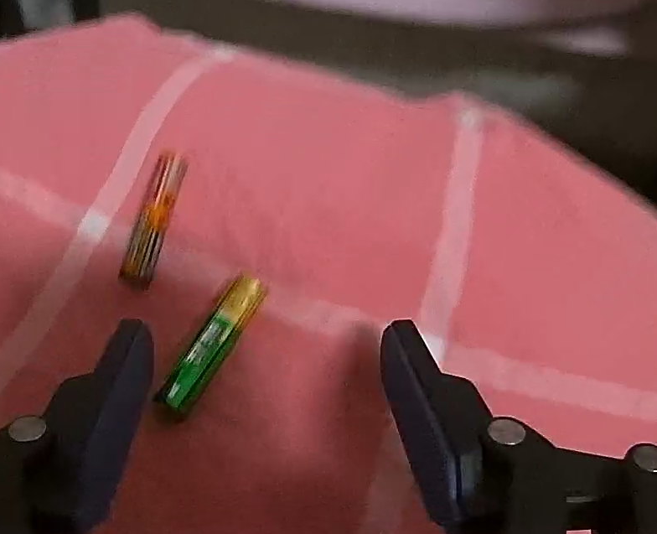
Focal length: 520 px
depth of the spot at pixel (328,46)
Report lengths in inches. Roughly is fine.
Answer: The spot at pixel (328,46) sits about 38 in away.
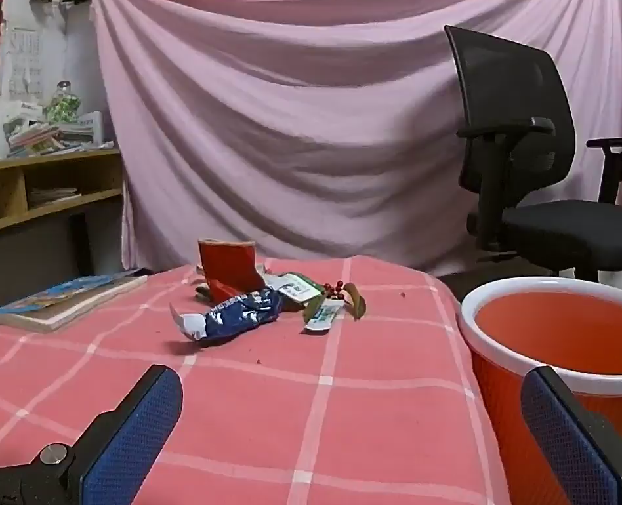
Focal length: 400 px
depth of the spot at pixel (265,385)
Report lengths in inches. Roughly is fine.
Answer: The spot at pixel (265,385) sits about 11 in away.
